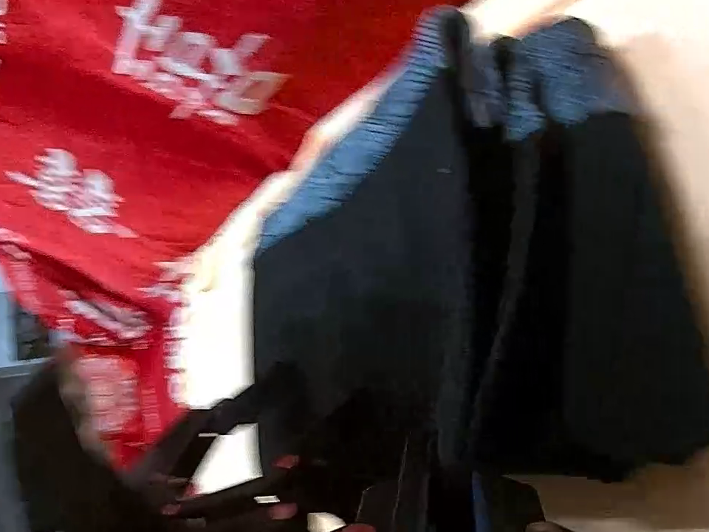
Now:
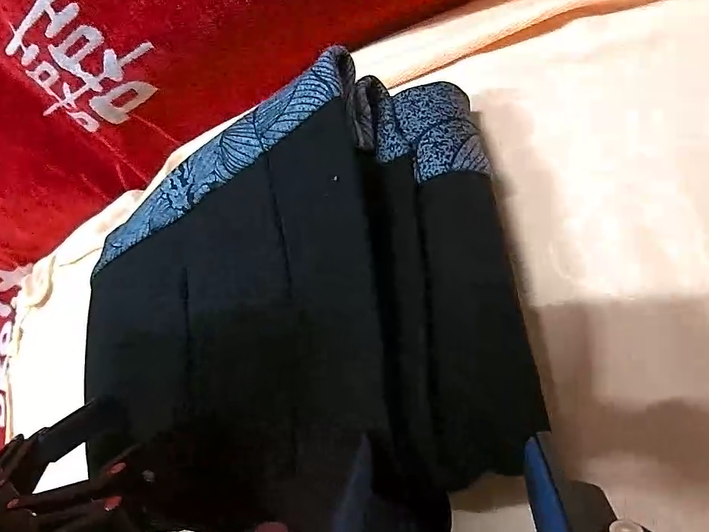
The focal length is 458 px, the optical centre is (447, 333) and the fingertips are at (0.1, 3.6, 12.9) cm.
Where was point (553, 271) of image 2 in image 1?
out of view
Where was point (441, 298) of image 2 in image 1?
[580, 269]
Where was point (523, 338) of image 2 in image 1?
[684, 314]
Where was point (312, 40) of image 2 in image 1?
[420, 2]
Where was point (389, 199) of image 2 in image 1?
[514, 176]
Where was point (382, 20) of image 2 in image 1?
out of view
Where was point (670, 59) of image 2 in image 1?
out of view
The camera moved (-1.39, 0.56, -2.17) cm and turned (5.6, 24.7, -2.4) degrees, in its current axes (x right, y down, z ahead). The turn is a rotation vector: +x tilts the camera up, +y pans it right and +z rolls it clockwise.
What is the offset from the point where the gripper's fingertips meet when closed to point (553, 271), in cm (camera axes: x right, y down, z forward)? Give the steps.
Same point in image 1: out of view, so can't triangulate
Depth by eye ≈ 18.7 cm
Right of the camera = (x - centre x) * depth / focal length = (553 - 447) * 18.7 / 458 = 4.3 cm
Down from the camera = (y - centre y) * depth / focal length = (271 - 333) * 18.7 / 458 = -2.5 cm
Offset = (right, down, depth) - fingertips = (4.3, -2.5, 18.7) - (0.1, 3.6, 12.9) = (4.2, -6.1, 5.8) cm
Is that point where the fingertips would close? no
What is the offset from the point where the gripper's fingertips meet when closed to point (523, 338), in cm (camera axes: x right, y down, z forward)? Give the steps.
Same point in image 1: (684, 314)
Lens distortion: too large to triangulate
Depth by eye ≈ 14.7 cm
Right of the camera = (x - centre x) * depth / focal length = (523 - 447) * 14.7 / 458 = 2.4 cm
Down from the camera = (y - centre y) * depth / focal length = (338 - 333) * 14.7 / 458 = 0.2 cm
Offset = (right, down, depth) - fingertips = (2.4, 0.2, 14.7) - (0.1, 3.6, 12.9) = (2.3, -3.4, 1.8) cm
Is that point where the fingertips would close? no
